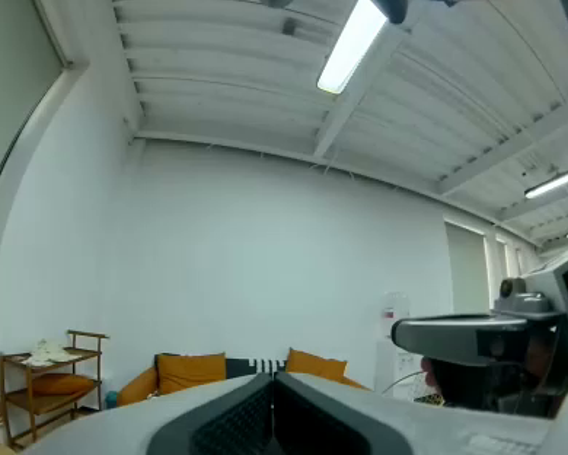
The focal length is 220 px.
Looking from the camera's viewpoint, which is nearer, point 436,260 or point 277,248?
point 277,248

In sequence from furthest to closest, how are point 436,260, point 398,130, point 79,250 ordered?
point 436,260 > point 398,130 > point 79,250

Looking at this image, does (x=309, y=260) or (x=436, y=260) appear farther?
(x=436, y=260)

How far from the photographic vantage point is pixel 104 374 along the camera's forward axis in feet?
4.299

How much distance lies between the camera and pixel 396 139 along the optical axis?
7.637ft

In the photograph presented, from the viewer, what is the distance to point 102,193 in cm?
166.2

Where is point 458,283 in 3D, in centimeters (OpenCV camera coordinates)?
(256.9, 73.5, 269.0)

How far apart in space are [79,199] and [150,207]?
683 millimetres

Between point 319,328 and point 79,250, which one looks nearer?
point 79,250

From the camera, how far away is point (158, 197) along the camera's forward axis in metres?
2.006

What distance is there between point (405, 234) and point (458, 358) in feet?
9.558

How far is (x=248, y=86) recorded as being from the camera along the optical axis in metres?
1.844

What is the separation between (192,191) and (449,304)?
3490 millimetres

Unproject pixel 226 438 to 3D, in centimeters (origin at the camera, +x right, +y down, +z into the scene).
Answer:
(-2.0, 7.4, 5.5)

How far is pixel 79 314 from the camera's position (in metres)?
1.278

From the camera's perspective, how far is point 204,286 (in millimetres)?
1838

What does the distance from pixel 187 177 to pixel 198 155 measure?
0.975 feet

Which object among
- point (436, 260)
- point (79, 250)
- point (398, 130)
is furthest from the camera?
point (436, 260)

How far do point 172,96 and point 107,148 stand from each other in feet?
2.563

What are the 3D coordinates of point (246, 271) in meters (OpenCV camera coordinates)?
(-0.344, 0.407, 1.979)

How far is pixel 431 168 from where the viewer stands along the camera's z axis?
2696mm

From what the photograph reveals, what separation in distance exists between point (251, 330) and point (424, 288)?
2202mm

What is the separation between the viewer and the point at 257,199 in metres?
2.261
